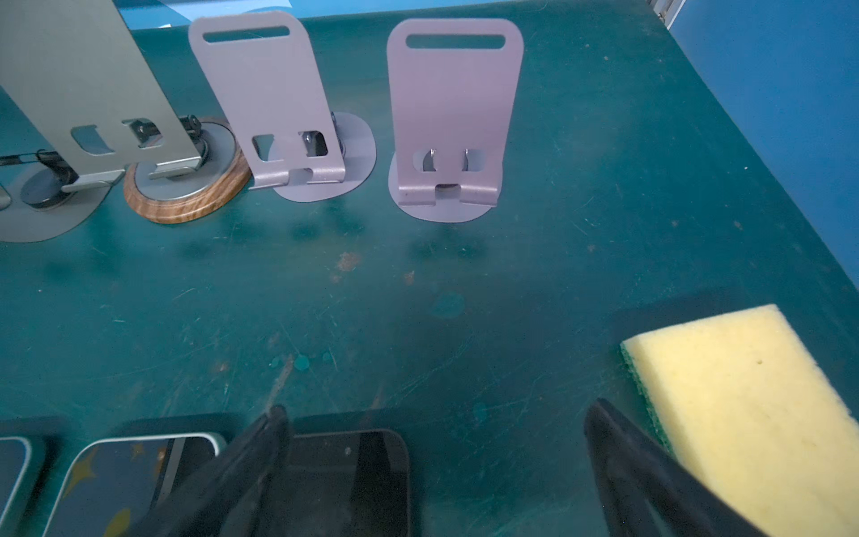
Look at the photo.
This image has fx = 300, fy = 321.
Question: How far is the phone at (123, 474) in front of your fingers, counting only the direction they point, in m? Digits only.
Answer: 0.019

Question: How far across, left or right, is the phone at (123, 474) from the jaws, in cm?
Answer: left 13.9

